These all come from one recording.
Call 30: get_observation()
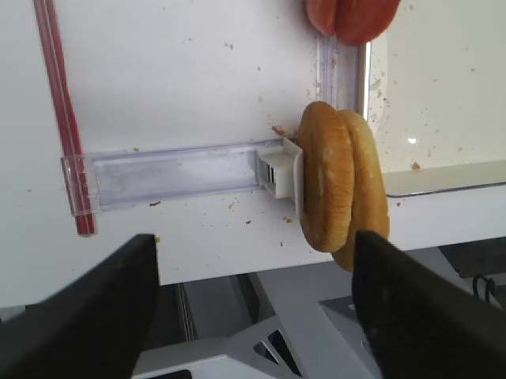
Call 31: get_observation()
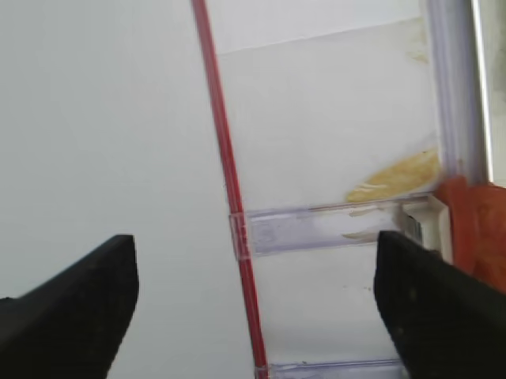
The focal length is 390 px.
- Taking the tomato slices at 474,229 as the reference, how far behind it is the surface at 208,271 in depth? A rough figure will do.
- Around 3 inches
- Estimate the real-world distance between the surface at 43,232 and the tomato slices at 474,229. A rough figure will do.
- Around 13 inches
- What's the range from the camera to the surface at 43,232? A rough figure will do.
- Around 13 inches
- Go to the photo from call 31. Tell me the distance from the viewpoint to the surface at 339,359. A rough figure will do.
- Around 13 inches
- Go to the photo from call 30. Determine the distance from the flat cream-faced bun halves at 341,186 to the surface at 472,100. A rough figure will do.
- Around 7 inches
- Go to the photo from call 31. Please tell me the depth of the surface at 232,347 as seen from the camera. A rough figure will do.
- Around 13 inches
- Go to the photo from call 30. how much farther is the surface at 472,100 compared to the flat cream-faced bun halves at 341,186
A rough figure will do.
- Around 4 inches
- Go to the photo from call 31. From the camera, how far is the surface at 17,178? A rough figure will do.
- Around 13 inches
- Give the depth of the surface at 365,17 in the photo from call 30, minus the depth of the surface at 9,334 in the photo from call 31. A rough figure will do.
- 6 inches
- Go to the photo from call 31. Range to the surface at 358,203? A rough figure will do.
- Around 12 inches
